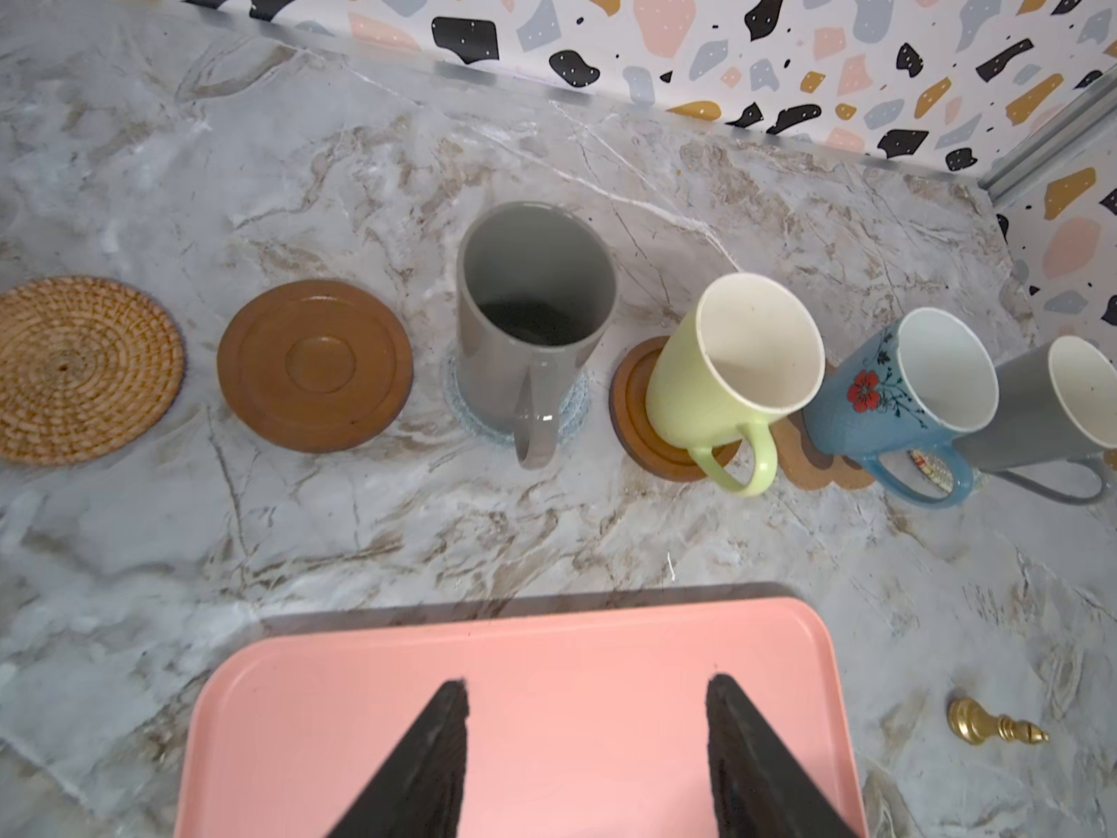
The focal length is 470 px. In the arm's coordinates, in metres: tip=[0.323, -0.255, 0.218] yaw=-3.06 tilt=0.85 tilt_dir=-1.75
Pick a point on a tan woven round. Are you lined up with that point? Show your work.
Tan woven round: at (57, 369)
Where the gripper would land if lowered straight down: (484, 658)
Error right in the picture ≈ -0.244 m
Error up in the picture ≈ 0.146 m
Picture right, in the arm's axes = (cos(yaw), sin(yaw)) = (cos(-3.06), sin(-3.06)) = (-0.997, -0.082)
Picture up, in the arm's axes = (-sin(yaw), cos(yaw)) = (0.082, -0.997)
Move = error right * picture right + error up * picture up = -0.244 * (-0.997, -0.082) + 0.146 * (0.082, -0.997) = (0.255, -0.126) m
Goal = tip + move = (0.323, -0.255) + (0.255, -0.126) = (0.578, -0.381) m
Distance to move = sqrt(0.255^2 + (-0.126)^2) = 0.284 m
Lined up (within 0.02 m)? 0.284 >= 0.02, so no
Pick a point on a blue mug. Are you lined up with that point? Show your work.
Blue mug: at (887, 391)
Where the gripper would land if lowered straight down: (484, 658)
Error right in the picture ≈ 0.234 m
Error up in the picture ≈ 0.144 m
Picture right, in the arm's axes = (cos(yaw), sin(yaw)) = (cos(-3.06), sin(-3.06)) = (-0.997, -0.082)
Picture up, in the arm's axes = (-sin(yaw), cos(yaw)) = (0.082, -0.997)
Move = error right * picture right + error up * picture up = 0.234 * (-0.997, -0.082) + 0.144 * (0.082, -0.997) = (-0.221, -0.163) m
Goal = tip + move = (0.323, -0.255) + (-0.221, -0.163) = (0.102, -0.418) m
Distance to move = sqrt((-0.221)^2 + (-0.163)^2) = 0.275 m
Lined up (within 0.02 m)? 0.275 >= 0.02, so no
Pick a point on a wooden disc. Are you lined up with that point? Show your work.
Wooden disc: at (315, 367)
Where the gripper would land if lowered straight down: (484, 658)
Error right in the picture ≈ -0.116 m
Error up in the picture ≈ 0.162 m
Picture right, in the arm's axes = (cos(yaw), sin(yaw)) = (cos(-3.06), sin(-3.06)) = (-0.997, -0.082)
Picture up, in the arm's axes = (-sin(yaw), cos(yaw)) = (0.082, -0.997)
Move = error right * picture right + error up * picture up = -0.116 * (-0.997, -0.082) + 0.162 * (0.082, -0.997) = (0.129, -0.152) m
Goal = tip + move = (0.323, -0.255) + (0.129, -0.152) = (0.452, -0.407) m
Distance to move = sqrt(0.129^2 + (-0.152)^2) = 0.199 m
Lined up (within 0.02 m)? 0.199 >= 0.02, so no
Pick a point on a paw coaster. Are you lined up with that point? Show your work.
Paw coaster: at (805, 464)
Where the gripper would land if lowered straight down: (484, 658)
Error right in the picture ≈ 0.246 m
Error up in the picture ≈ 0.128 m
Picture right, in the arm's axes = (cos(yaw), sin(yaw)) = (cos(-3.06), sin(-3.06)) = (-0.997, -0.082)
Picture up, in the arm's axes = (-sin(yaw), cos(yaw)) = (0.082, -0.997)
Move = error right * picture right + error up * picture up = 0.246 * (-0.997, -0.082) + 0.128 * (0.082, -0.997) = (-0.235, -0.148) m
Goal = tip + move = (0.323, -0.255) + (-0.235, -0.148) = (0.088, -0.403) m
Distance to move = sqrt((-0.235)^2 + (-0.148)^2) = 0.278 m
Lined up (within 0.02 m)? 0.278 >= 0.02, so no
